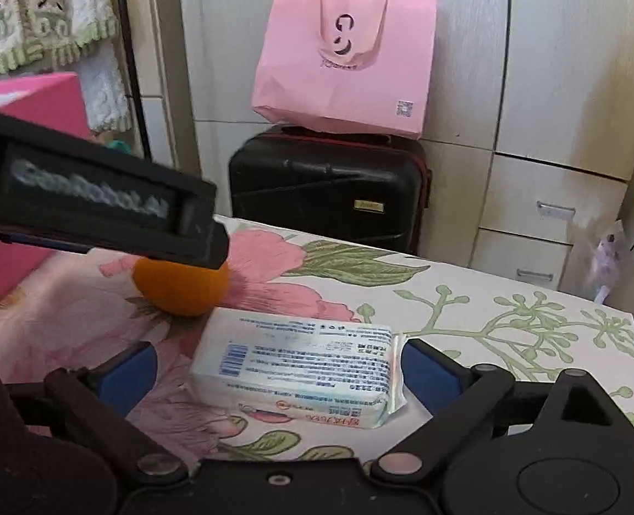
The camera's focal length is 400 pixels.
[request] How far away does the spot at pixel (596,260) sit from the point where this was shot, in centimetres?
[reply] The camera is 74.3 centimetres from the spot at pixel (596,260).
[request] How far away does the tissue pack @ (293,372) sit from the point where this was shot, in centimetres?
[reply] The camera is 14.6 centimetres from the tissue pack @ (293,372).
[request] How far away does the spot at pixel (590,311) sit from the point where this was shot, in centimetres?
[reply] The camera is 21.0 centimetres from the spot at pixel (590,311).
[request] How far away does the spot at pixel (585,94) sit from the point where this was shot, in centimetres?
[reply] The camera is 65.2 centimetres from the spot at pixel (585,94).
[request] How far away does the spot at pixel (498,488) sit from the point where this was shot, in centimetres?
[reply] The camera is 5.0 centimetres from the spot at pixel (498,488).
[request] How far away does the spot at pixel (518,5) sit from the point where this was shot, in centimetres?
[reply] The camera is 60.0 centimetres from the spot at pixel (518,5).
